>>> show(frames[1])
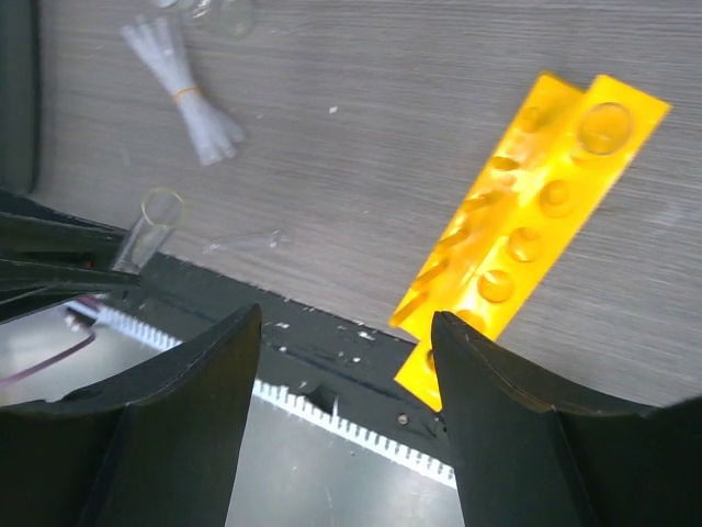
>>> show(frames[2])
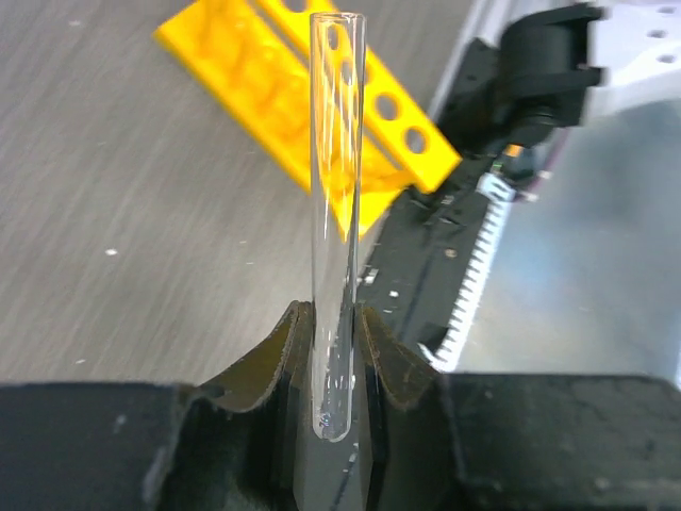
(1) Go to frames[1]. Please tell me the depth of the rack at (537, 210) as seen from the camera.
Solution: 25.1 cm
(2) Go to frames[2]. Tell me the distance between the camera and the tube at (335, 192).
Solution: 12.1 cm
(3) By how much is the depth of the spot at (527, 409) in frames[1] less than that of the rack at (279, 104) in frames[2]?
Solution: 28.2 cm
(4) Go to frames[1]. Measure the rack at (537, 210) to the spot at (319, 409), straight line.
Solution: 28.8 cm
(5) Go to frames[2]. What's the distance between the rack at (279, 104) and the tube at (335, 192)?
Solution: 25.6 cm
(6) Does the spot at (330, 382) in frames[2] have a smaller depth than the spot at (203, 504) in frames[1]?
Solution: No
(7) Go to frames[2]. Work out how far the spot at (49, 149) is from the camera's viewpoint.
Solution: 29.6 cm
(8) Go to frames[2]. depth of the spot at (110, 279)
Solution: 30.5 cm
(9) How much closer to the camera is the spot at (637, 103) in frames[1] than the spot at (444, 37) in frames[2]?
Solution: 21.4 cm
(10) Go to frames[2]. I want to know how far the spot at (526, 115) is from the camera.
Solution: 31.5 cm
